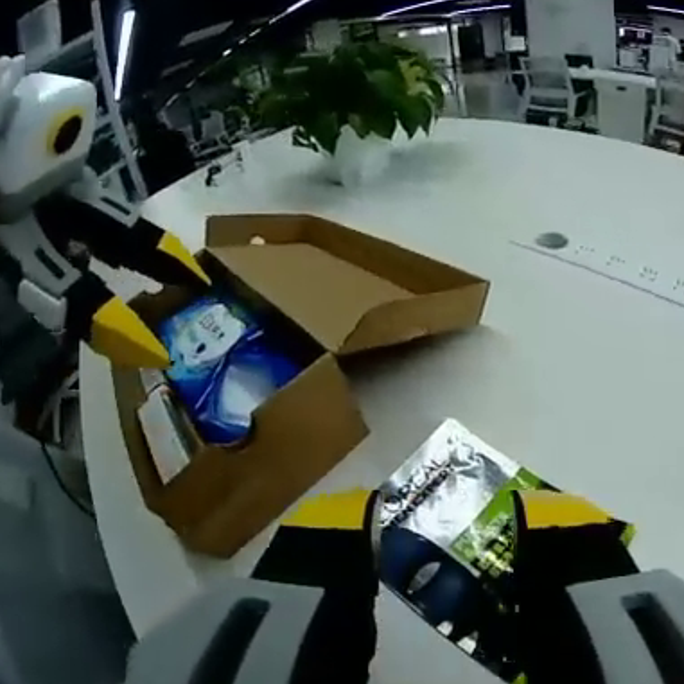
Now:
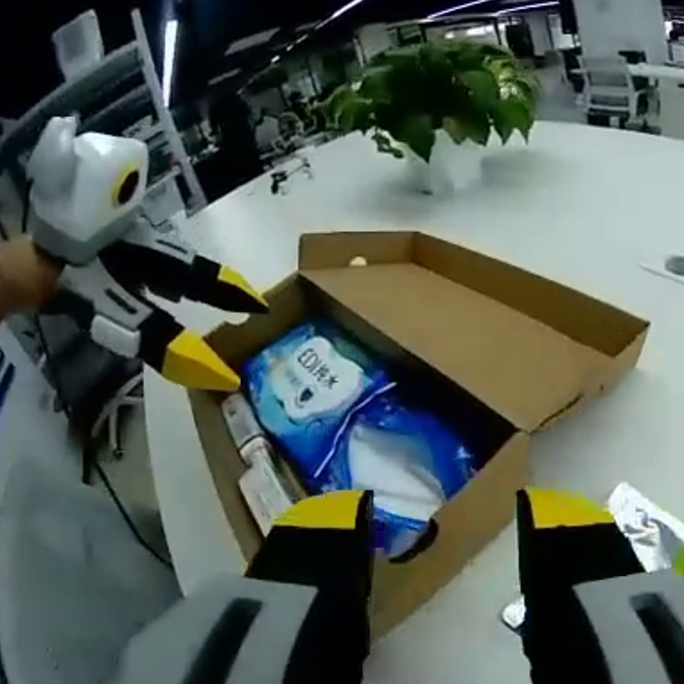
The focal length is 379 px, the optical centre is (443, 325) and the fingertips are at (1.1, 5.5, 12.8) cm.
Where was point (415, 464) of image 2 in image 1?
[266, 391]
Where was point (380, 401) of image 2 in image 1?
[250, 346]
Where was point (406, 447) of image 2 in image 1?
[262, 378]
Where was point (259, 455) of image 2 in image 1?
[161, 399]
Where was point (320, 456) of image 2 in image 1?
[201, 392]
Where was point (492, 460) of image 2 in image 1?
[303, 373]
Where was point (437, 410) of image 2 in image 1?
[287, 348]
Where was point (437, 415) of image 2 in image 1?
[286, 352]
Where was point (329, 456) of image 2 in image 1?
[207, 391]
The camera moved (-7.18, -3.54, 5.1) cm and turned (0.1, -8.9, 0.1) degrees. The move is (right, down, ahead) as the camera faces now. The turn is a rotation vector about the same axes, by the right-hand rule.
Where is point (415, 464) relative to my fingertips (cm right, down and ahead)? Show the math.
Same point in image 1: (266, 391)
Lens distortion: too large to triangulate
Estimated depth ≈ 22.1 cm
Right of the camera ≈ -1.7 cm
Down from the camera ≈ 8.5 cm
Offset = (right, down, depth) - fingertips = (-1.7, 8.5, 22.1) - (1.1, 5.5, 12.8) = (-2.8, 3.0, 9.3) cm
If I closed now, would that point be between the fingertips? no
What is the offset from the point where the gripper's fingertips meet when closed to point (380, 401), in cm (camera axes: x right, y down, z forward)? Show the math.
Same point in image 1: (250, 346)
Lens distortion: too large to triangulate
Estimated depth ≈ 25.9 cm
Right of the camera = (x - centre x) · depth / focal length = (380 - 443) · 25.9 / 379 = -4.3 cm
Down from the camera = (y - centre y) · depth / focal length = (401 - 325) · 25.9 / 379 = 5.2 cm
Offset = (right, down, depth) - fingertips = (-4.3, 5.2, 25.9) - (1.1, 5.5, 12.8) = (-5.4, -0.3, 13.1) cm
If I closed now, would that point be between the fingertips? no
